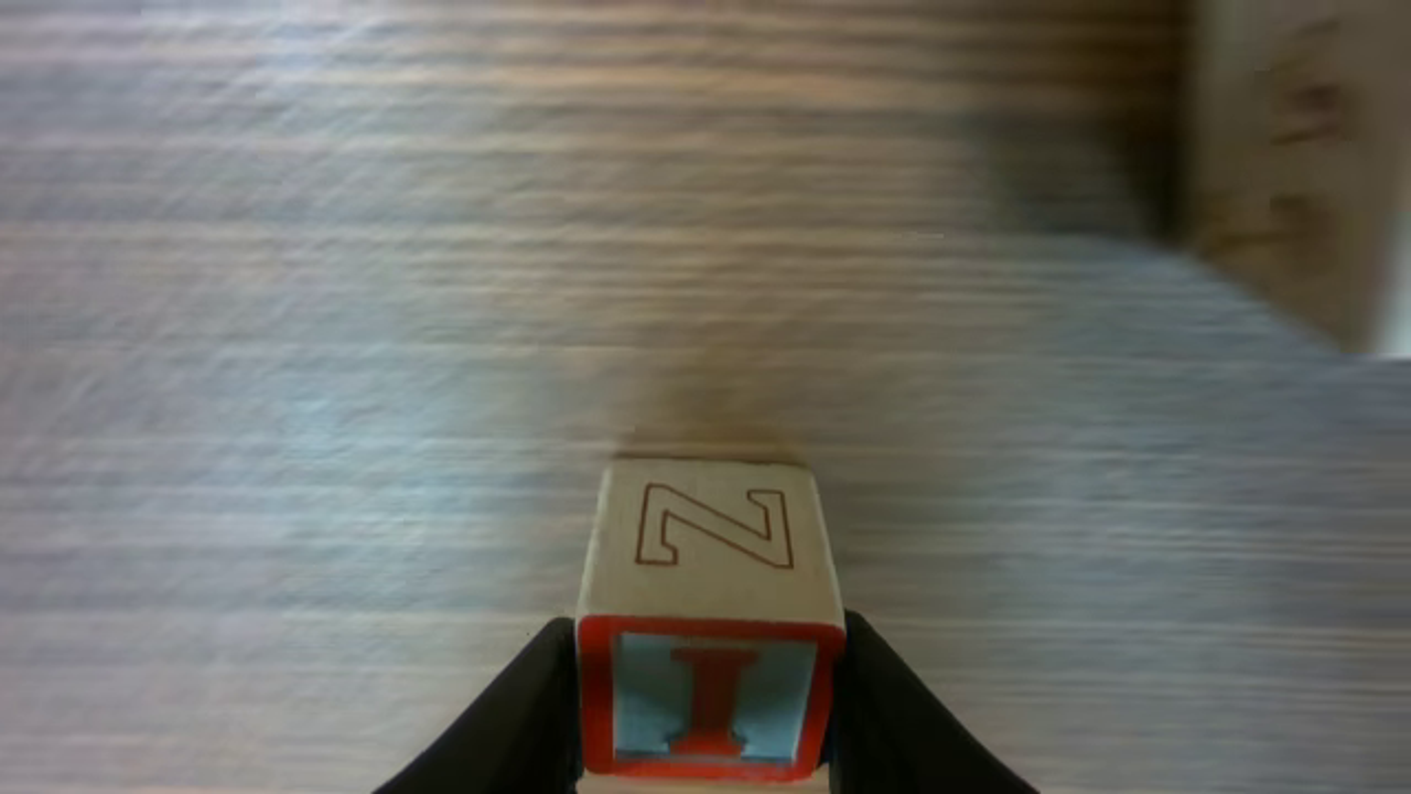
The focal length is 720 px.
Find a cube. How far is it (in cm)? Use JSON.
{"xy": [713, 638], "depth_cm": 8.1}
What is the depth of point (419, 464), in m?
0.103
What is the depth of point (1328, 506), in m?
0.105
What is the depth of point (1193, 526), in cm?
10.7
